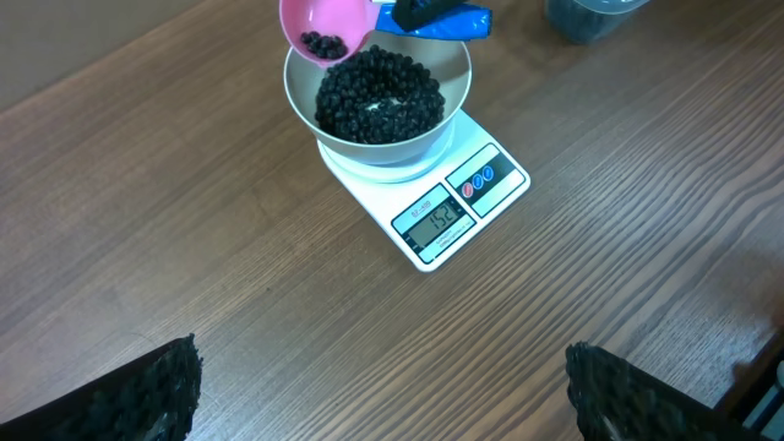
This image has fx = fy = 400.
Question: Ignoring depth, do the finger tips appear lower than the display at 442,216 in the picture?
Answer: yes

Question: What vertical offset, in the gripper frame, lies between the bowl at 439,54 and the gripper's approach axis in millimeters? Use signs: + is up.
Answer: 48

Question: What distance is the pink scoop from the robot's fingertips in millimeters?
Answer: 289

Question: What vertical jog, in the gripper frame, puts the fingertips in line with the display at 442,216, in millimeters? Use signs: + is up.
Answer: -95

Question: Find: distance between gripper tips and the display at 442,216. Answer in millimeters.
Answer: 302

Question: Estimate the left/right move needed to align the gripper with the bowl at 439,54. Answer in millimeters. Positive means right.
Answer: 45

